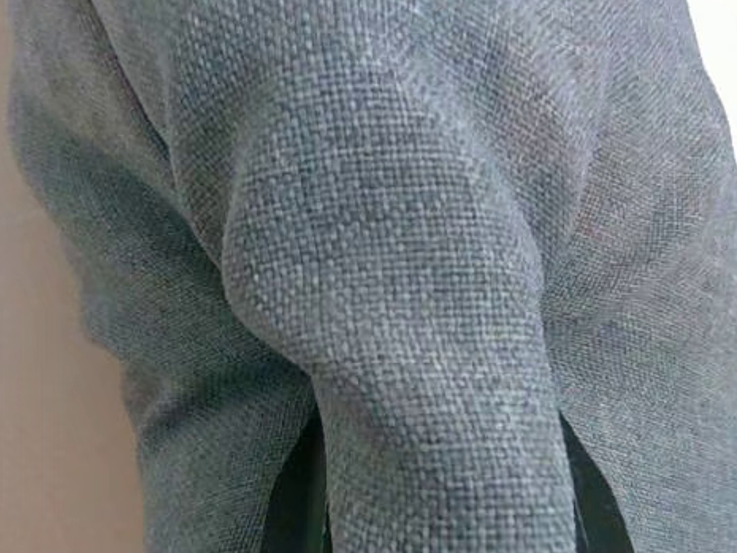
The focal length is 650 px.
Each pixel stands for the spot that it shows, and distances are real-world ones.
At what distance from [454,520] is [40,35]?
104 millimetres

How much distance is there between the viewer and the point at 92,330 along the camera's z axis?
127 millimetres

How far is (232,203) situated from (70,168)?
0.06 metres

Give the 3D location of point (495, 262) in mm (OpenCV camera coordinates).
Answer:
(13, -1, 64)

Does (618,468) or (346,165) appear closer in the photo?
(346,165)

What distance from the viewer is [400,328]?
6.2 cm

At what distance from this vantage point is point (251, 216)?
0.07m

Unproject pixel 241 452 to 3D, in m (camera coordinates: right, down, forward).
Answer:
(-0.019, 0.027, 0.098)

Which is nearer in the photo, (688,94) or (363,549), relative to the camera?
(363,549)

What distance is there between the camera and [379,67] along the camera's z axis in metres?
0.07

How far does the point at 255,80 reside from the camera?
0.226 ft

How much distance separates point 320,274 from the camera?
64 millimetres

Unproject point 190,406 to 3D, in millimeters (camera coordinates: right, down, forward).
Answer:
(-30, 22, 110)

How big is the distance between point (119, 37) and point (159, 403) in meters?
0.06

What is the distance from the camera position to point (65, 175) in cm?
12.0

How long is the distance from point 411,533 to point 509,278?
0.087 ft

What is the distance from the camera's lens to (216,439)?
0.10m

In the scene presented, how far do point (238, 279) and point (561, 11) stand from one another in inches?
2.42

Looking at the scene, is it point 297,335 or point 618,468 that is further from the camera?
point 618,468

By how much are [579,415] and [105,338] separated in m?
0.09

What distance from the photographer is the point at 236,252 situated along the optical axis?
0.219ft
